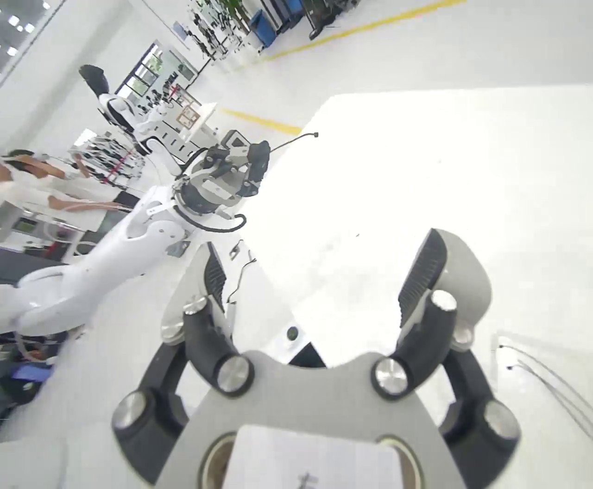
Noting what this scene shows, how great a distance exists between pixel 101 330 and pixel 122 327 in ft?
2.177

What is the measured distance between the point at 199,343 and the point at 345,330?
0.326 meters

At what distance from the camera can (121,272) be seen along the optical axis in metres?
0.353

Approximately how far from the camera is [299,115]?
2.372 metres

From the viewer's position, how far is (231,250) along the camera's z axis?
1.933m

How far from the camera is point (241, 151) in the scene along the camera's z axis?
0.270 metres

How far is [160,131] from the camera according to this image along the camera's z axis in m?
2.508

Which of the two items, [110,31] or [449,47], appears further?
[110,31]

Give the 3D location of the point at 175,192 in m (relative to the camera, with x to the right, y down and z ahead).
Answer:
(-0.210, -0.055, 0.311)

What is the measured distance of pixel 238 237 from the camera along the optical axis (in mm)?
1951

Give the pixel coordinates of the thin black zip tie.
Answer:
(291, 141)

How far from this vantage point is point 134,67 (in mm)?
5158

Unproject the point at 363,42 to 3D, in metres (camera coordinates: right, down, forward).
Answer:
(0.546, -2.046, 2.274)

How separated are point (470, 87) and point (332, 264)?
1.530m

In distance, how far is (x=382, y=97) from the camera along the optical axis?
0.577m

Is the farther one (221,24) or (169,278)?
(221,24)

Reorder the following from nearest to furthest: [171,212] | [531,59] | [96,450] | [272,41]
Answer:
1. [171,212]
2. [531,59]
3. [96,450]
4. [272,41]

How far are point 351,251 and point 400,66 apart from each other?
2.018 m
